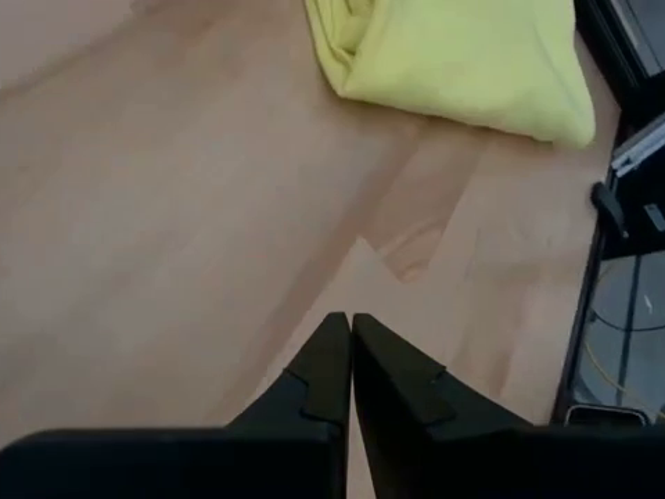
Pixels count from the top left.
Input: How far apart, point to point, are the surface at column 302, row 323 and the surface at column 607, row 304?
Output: Around 101.4 inches.
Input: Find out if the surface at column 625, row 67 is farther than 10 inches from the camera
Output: Yes.
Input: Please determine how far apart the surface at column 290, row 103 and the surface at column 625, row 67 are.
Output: Around 18.8 inches.
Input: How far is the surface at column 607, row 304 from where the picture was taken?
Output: Around 91.9 inches.
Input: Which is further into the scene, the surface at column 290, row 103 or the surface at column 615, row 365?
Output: The surface at column 615, row 365.
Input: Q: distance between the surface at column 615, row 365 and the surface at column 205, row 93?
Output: Around 101.4 inches.
